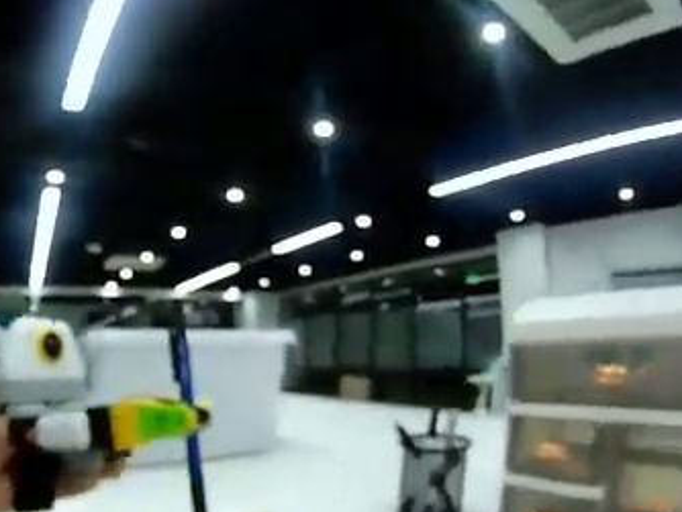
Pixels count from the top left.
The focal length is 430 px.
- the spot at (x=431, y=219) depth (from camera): 215.6 inches
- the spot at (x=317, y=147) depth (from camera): 152.6 inches
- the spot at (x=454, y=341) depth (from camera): 214.2 inches
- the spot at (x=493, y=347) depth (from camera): 207.4 inches
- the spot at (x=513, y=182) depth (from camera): 180.3 inches
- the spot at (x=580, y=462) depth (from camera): 12.2 inches
